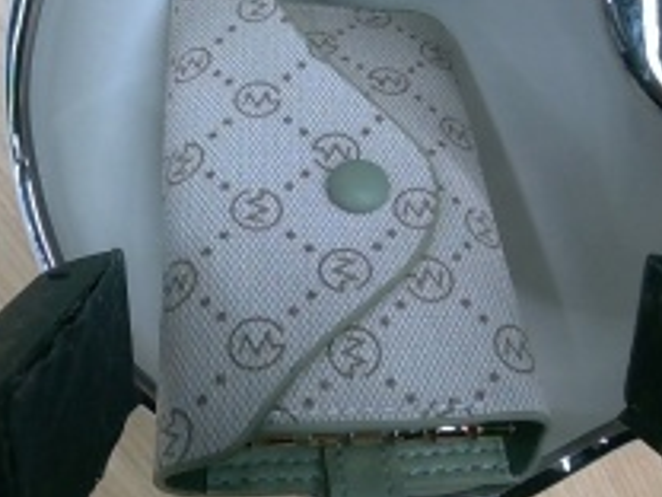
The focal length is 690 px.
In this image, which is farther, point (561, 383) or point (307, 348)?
point (561, 383)

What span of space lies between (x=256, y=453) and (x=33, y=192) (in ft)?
0.186

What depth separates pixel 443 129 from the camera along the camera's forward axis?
5.43 inches

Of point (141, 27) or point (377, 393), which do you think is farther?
point (141, 27)

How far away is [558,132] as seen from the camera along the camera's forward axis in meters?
0.147

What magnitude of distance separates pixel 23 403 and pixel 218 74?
8.2cm

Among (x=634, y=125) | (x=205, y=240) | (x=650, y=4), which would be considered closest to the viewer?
(x=650, y=4)

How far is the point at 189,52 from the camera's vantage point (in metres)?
0.136

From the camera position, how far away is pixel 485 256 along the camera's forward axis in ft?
0.400

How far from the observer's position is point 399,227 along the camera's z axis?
0.115 meters

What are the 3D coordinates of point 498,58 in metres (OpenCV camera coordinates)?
(0.037, -0.042, 0.155)

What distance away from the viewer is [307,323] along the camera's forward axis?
104 mm

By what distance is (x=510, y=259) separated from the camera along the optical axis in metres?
0.148

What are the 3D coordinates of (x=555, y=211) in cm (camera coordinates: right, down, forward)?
(4.8, -0.8, 14.7)

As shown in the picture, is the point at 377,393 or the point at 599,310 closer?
the point at 377,393

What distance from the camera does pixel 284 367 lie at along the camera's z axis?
0.100m

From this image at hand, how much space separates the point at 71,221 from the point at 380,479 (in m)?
0.069

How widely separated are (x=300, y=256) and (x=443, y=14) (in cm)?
8.0

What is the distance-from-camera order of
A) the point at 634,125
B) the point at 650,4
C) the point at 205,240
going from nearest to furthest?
the point at 650,4 → the point at 205,240 → the point at 634,125

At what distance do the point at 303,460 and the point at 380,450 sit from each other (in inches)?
0.49

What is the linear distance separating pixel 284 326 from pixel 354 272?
0.015 m

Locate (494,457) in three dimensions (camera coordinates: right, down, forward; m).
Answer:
(0.028, 0.035, 0.117)

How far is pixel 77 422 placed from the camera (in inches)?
3.03
